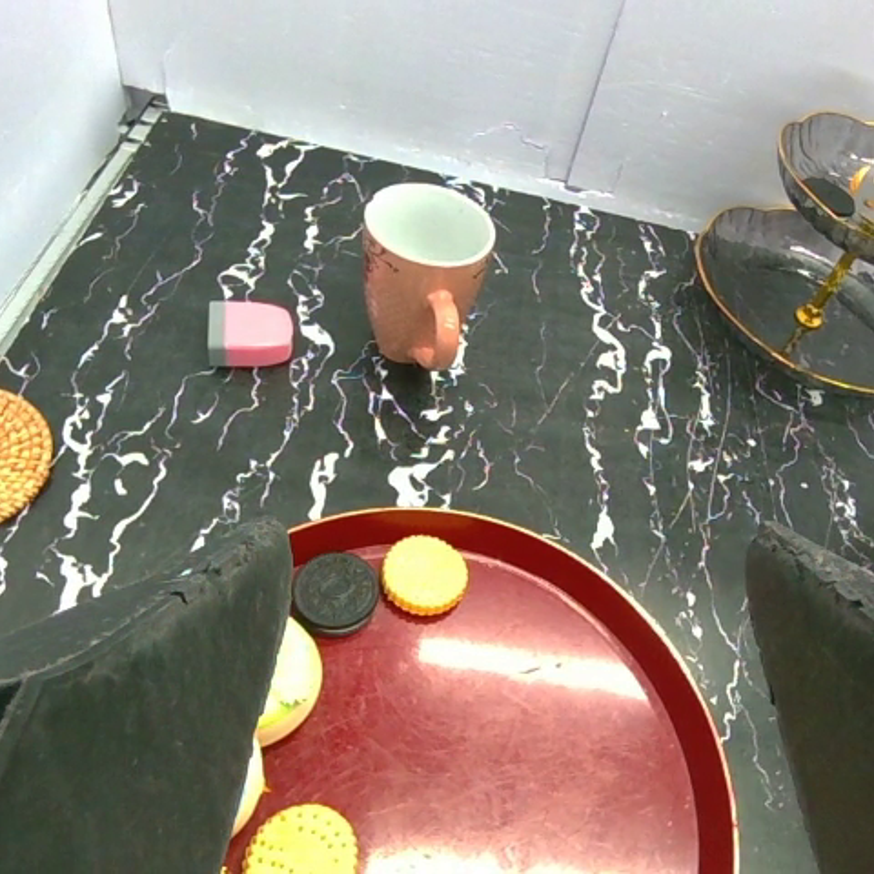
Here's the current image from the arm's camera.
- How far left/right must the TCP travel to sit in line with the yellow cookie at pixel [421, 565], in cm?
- 5.7 centimetres to the left or so.
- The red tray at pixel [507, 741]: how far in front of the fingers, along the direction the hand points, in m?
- Estimated 0.058 metres.
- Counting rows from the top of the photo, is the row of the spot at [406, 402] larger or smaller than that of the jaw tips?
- The row number is smaller for the spot at [406, 402].
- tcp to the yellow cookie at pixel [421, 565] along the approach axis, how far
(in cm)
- Something like 14.7 centimetres.
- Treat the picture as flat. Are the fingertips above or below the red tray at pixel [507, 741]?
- The fingertips appear above the red tray at pixel [507, 741] in the picture.
